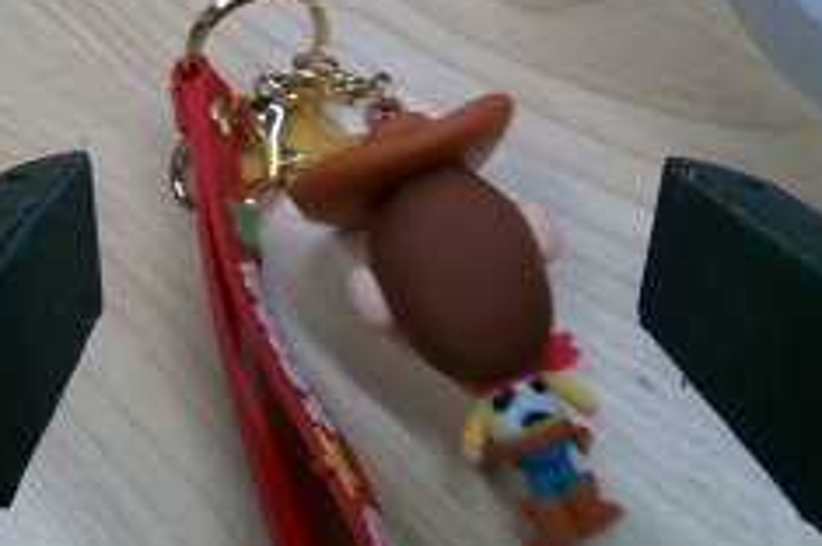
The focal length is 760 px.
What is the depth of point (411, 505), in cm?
11.9
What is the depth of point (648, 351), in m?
0.13
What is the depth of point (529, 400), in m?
0.11
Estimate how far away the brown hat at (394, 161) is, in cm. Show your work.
Real size ~ 3.5 cm
Edges: (303, 211), (509, 99)
Size in pixels = sqrt((509 - 303)**2 + (211 - 99)**2) = 234 px
Distance = focal length * real size / size in pixels = 760 * 3.5 / 234 = 11.4 cm
